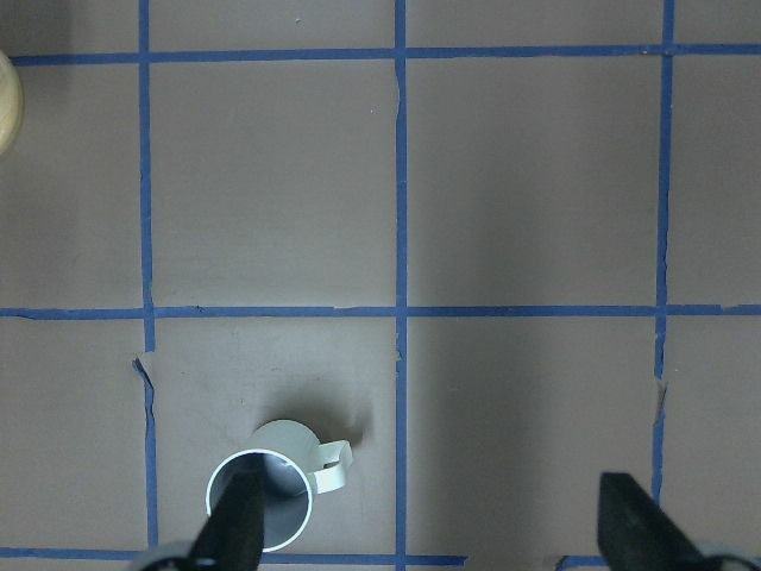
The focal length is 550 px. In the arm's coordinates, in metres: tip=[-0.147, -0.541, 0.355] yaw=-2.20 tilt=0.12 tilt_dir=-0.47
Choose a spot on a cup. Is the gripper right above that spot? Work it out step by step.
Cup: at (300, 469)
Spot straight below the gripper: (408, 350)
Error right in the picture ≈ -0.087 m
Error up in the picture ≈ -0.081 m
Picture right, in the arm's axes = (cos(yaw), sin(yaw)) = (cos(-2.20), sin(-2.20)) = (-0.589, -0.808)
Picture up, in the arm's axes = (-sin(yaw), cos(yaw)) = (0.808, -0.589)
Move = error right · picture right + error up · picture up = -0.087 · (-0.589, -0.808) + (-0.081) · (0.808, -0.589) = (-0.014, 0.118) m
Target = tip + move = (-0.147, -0.541) + (-0.014, 0.118) = (-0.161, -0.423) m
Length of the move = √((-0.014)² + 0.118²) = 0.119 m
Lined up (within 0.02 m)? 0.119 ≥ 0.02, so no
